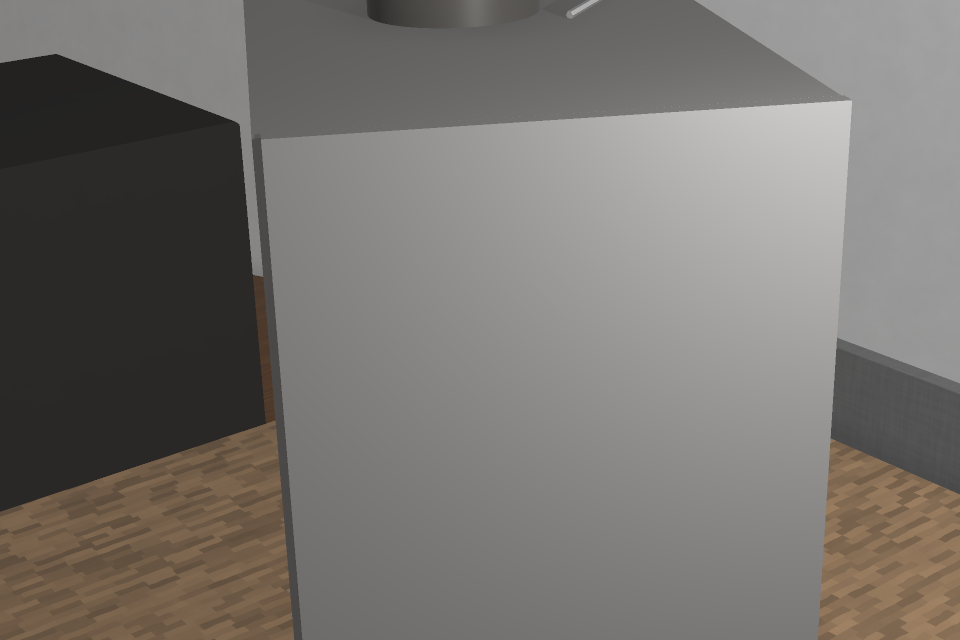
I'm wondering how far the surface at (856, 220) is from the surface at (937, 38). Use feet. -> about 1.3 ft
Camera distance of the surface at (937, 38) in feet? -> about 9.3 ft
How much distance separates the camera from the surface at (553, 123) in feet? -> about 2.0 ft
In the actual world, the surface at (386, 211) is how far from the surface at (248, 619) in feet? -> about 2.6 ft
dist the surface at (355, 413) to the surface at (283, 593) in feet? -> about 2.5 ft
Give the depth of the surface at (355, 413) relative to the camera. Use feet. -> about 2.1 ft
